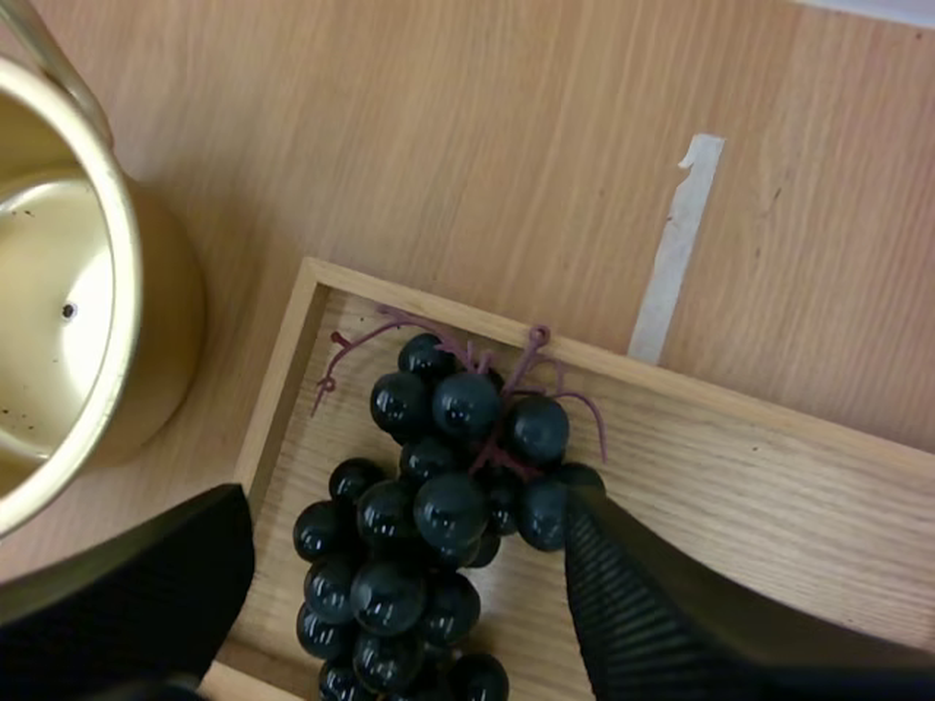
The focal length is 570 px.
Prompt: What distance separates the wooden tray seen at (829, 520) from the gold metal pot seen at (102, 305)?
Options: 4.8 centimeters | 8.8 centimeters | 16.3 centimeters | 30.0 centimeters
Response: 30.0 centimeters

